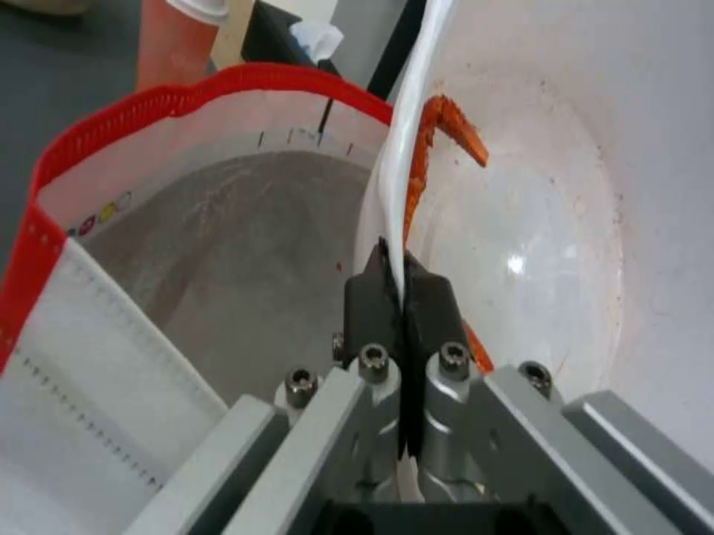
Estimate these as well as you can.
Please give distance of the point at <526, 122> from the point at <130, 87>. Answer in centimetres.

58.3 cm

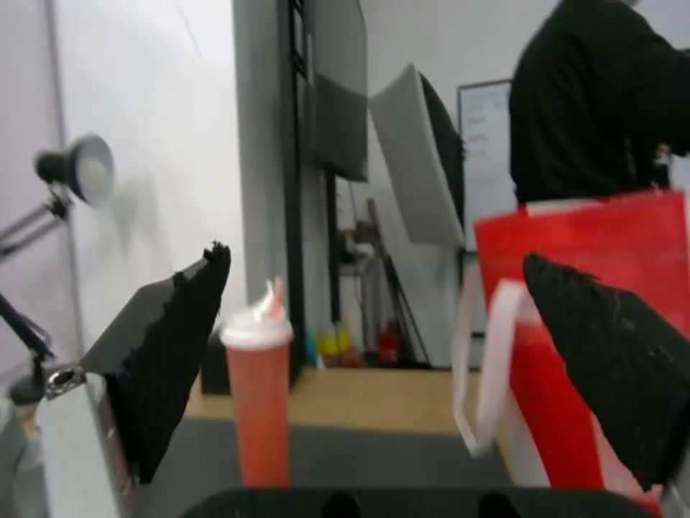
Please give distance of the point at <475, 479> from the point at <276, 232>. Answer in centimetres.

76.5 cm

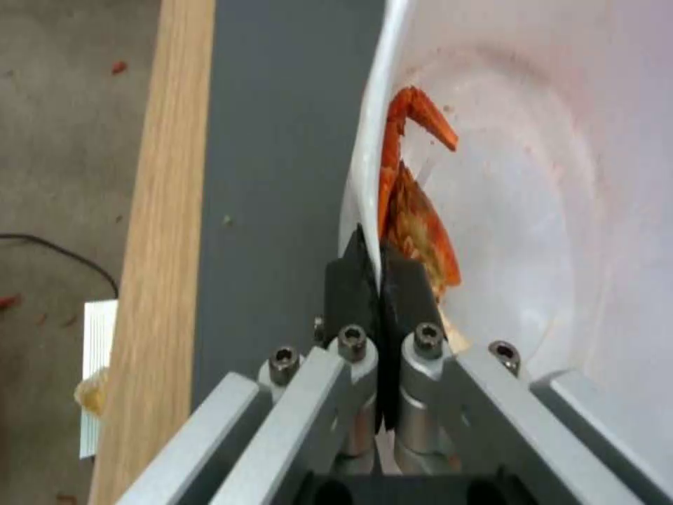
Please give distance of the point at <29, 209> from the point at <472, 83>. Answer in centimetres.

106.9 cm

